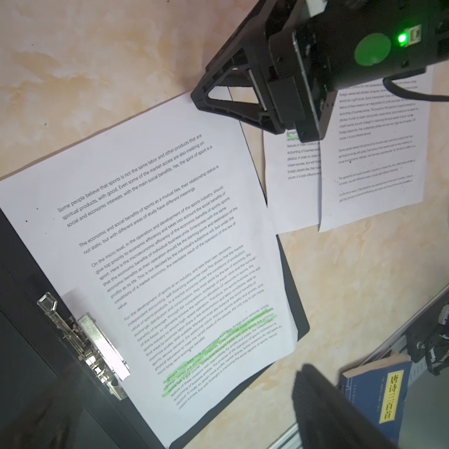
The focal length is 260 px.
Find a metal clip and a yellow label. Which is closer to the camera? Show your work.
Metal clip: pixel (88, 339), depth ≈ 23.0 cm
Yellow label: pixel (395, 377), depth ≈ 41.4 cm
Compare the depths: 23.0 < 41.4
Closer: metal clip
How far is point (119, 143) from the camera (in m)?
0.216
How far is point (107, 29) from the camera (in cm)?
20.0
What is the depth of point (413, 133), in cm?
35.9
